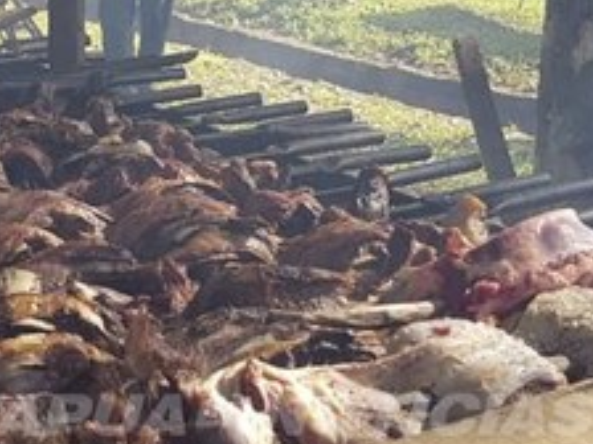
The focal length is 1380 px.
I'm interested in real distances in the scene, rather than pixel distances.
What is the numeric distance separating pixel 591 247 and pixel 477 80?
2621mm

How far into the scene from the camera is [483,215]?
13.7 ft

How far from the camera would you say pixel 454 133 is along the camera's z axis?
421 inches

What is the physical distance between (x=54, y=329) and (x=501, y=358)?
1.04m

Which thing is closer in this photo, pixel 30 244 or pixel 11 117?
pixel 30 244

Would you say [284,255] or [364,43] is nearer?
[284,255]

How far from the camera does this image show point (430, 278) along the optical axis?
11.7ft

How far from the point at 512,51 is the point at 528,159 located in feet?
12.9

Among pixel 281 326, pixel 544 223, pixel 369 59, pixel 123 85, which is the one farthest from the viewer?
pixel 369 59

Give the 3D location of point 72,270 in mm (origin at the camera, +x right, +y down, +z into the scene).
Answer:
(-605, 133, 3709)

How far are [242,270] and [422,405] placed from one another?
2.86 feet

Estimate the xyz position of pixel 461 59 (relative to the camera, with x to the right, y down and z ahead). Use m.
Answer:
(0.74, -0.73, 6.25)

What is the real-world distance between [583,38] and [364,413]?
3333 mm

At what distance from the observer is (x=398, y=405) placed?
2747mm

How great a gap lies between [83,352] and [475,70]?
11.8 feet

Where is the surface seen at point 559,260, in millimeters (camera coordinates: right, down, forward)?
(666, 97, 3595)

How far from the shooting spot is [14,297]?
325cm

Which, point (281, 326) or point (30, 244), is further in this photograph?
point (30, 244)

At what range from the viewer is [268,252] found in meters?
3.85

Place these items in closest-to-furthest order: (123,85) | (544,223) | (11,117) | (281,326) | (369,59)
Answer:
(281,326) < (544,223) < (11,117) < (123,85) < (369,59)

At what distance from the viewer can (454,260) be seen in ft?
11.8

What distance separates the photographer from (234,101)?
19.5 ft

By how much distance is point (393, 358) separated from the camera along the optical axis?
2.98 m
